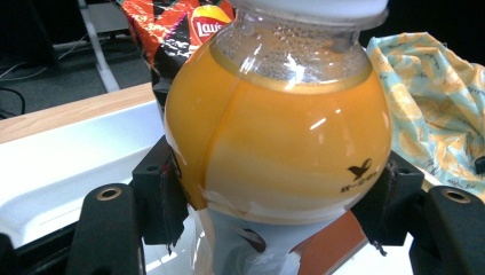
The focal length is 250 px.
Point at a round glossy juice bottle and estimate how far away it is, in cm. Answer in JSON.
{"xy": [278, 119], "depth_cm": 5.7}
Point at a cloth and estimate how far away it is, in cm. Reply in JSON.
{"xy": [434, 83], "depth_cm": 37.5}
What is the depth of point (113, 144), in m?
0.31
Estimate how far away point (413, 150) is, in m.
0.27
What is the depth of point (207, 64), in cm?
6.4
